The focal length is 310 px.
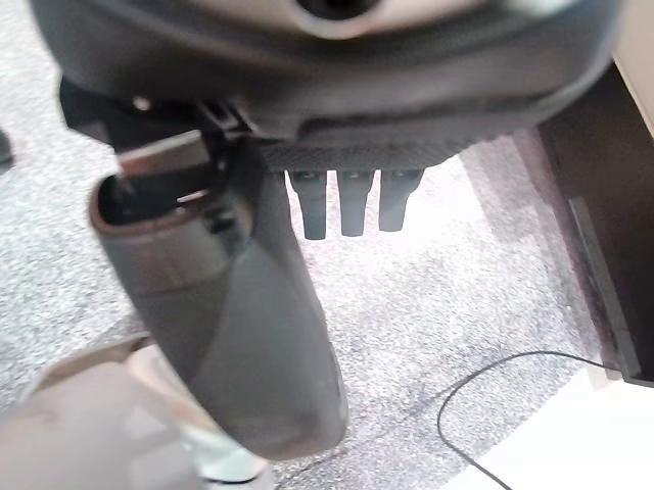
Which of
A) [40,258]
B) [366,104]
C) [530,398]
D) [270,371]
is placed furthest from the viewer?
[530,398]

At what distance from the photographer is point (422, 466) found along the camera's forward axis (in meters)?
0.457

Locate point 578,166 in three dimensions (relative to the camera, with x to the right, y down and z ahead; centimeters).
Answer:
(41.6, -14.6, 50.4)

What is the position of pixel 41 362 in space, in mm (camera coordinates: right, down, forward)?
(-343, 129, 370)

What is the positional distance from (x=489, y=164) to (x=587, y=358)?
390 millimetres

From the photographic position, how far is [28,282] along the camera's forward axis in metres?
0.380

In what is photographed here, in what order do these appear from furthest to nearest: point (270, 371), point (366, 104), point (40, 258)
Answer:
point (40, 258), point (270, 371), point (366, 104)

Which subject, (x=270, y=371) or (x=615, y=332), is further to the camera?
(x=615, y=332)

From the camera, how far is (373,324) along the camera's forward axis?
47.2 cm

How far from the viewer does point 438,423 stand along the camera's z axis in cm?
47.2

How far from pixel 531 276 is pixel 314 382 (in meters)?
0.587

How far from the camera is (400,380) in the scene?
0.469 metres

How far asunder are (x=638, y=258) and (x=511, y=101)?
0.625 m

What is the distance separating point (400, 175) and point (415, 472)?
1.657ft

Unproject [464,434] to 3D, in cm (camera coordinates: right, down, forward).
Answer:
(21.5, 27.7, 47.8)

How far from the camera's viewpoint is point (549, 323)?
21.29 inches

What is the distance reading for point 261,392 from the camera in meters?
0.076

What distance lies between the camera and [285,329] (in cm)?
7.0

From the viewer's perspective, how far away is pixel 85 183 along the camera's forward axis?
0.409m

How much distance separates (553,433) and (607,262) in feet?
0.988

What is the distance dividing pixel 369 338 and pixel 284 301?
1.389ft

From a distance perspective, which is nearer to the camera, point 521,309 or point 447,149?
point 447,149

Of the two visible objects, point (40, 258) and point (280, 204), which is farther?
point (40, 258)
